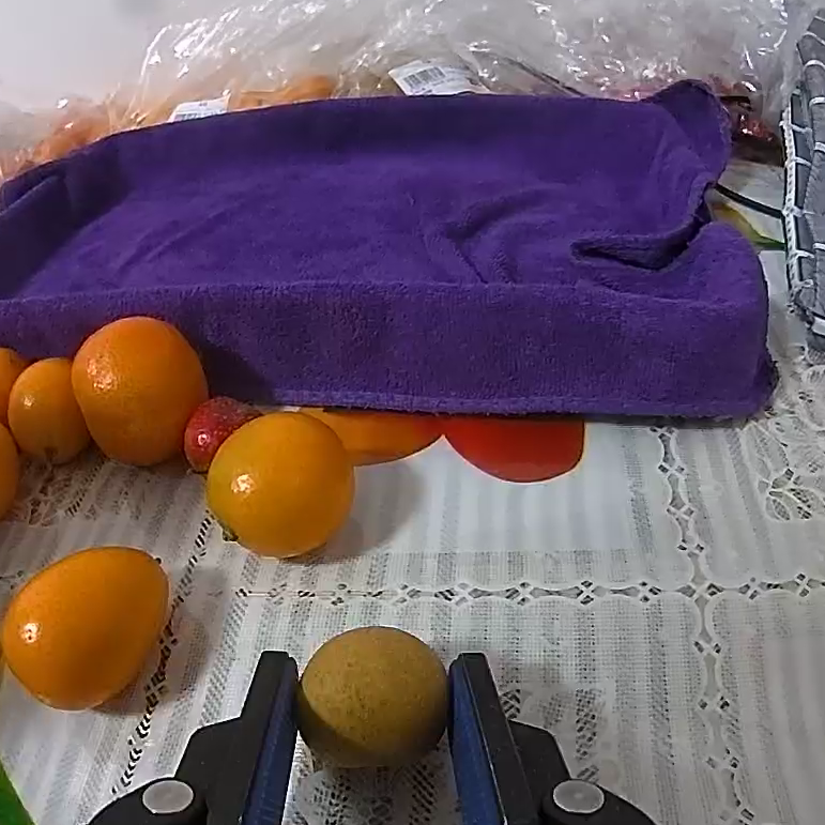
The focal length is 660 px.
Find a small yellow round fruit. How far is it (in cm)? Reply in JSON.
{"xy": [373, 691], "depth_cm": 10.5}
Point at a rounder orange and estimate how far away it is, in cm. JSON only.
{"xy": [136, 367], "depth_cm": 16.6}
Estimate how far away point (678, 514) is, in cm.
15.1
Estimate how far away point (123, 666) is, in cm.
13.0
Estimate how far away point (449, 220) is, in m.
0.249
